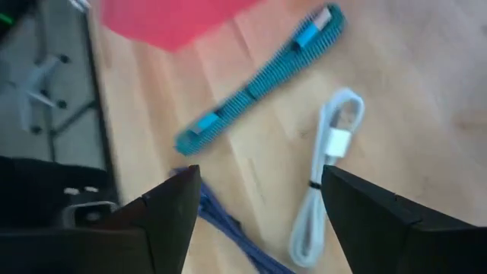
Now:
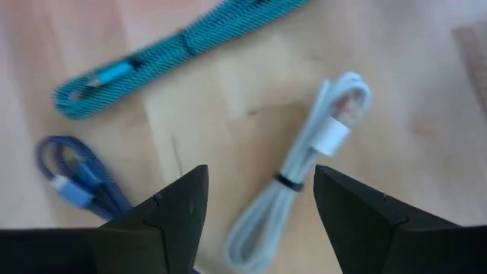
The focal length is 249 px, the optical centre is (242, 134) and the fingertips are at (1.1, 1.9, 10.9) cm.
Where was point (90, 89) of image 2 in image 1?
[194, 134]
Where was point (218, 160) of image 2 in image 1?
[283, 175]
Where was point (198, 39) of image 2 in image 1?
[258, 88]
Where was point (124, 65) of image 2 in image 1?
[213, 116]
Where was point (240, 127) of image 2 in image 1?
[295, 146]
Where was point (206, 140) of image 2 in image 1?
[273, 161]
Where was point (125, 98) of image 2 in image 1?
[216, 138]
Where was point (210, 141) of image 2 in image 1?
[276, 161]
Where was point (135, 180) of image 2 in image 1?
[228, 197]
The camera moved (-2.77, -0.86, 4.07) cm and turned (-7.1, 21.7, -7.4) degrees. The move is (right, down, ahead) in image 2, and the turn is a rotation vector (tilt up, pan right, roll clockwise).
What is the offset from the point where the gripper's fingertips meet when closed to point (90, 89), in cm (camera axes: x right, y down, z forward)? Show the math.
In image 1: (194, 134)
Lens distortion: small
Corrected for the turn = (194, 134) rotated by (7.1, -21.7, 7.4) degrees = (84, 86)
Disparity in x = 84 − 90 = -6 px, too small to triangulate
Depth ≈ 13.5 cm
Right of the camera ≈ -8.4 cm
Down from the camera ≈ -2.5 cm
From the fingertips = (right, down, depth) − fingertips = (-8.4, -2.5, 13.5) − (1.1, 1.9, 10.9) = (-9.5, -4.4, 2.6) cm
Is that point where the fingertips would close? no
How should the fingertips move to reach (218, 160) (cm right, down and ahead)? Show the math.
In image 1: (283, 175)
Lens distortion: small
Corrected for the turn = (283, 175) rotated by (7.1, -21.7, 7.4) degrees = (184, 143)
Disparity in x = 184 − 218 = -34 px
Pixels from centre = 184 − 242 = -58 px
Depth = (focal length × move right − pixels from centre × move ahead) ÷ disparity = (249 × (-2.77) − (-58) × 4.07) ÷ (-34) = (-689.73 − (-236.06)) ÷ (-34) = -453.67 ÷ (-34) = 13.3 cm
Right of the camera = (x − centre x) × depth ÷ focal length = (218 − 242) × 13.3 ÷ 249 = -1.3 cm
Down from the camera = (y − centre y) × depth ÷ focal length = (160 − 134) × 13.3 ÷ 249 = 1.4 cm
From the fingertips = (right, down, depth) − fingertips = (-1.3, 1.4, 13.3) − (1.1, 1.9, 10.9) = (-2.4, -0.5, 2.4) cm
Is that point where the fingertips would close? no
